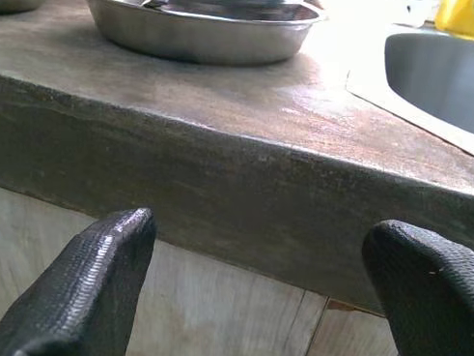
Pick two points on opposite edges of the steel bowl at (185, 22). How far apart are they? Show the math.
Physical size ~ 15.0 cm
Endpoints: (89, 7), (302, 41)
Size in pixels = sqrt((302 - 89)**2 + (41 - 7)**2) = 216 px
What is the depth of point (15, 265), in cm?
32.3
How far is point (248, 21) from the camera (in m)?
0.238
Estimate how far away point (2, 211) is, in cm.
29.0
